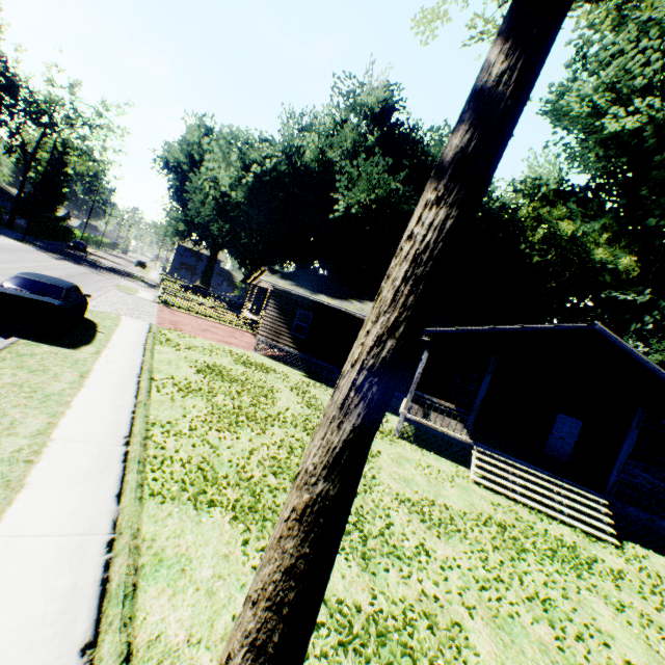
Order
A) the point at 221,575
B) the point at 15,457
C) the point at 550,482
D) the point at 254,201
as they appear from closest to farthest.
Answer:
the point at 221,575
the point at 15,457
the point at 550,482
the point at 254,201

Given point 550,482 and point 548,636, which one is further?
point 550,482

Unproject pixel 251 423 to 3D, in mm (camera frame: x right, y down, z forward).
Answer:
(-2333, 2634, 9633)

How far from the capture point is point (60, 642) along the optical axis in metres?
2.94

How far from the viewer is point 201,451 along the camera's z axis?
7109 mm

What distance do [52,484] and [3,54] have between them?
189ft

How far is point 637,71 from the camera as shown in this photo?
807 inches

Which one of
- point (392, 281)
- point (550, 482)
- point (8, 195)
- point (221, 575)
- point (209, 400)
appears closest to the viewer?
point (392, 281)

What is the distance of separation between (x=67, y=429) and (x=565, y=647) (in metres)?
9.12

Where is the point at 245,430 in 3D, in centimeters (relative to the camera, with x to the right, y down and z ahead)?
(-234, 265, 898)

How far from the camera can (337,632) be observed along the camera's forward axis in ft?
13.4

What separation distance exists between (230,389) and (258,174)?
608 inches

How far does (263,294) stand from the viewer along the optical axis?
67.5 meters

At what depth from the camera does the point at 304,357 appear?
2042 centimetres

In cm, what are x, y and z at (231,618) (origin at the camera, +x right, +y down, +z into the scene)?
(-116, 327, 380)

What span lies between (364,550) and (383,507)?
1.83m

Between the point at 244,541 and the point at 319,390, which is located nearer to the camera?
the point at 244,541

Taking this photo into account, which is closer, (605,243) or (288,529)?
(288,529)

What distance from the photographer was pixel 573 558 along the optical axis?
845 centimetres

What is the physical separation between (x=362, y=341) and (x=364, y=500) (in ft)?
20.2

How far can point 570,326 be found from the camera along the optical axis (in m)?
11.9

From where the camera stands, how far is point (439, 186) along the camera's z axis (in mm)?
2574

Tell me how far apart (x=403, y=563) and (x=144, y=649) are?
420 centimetres
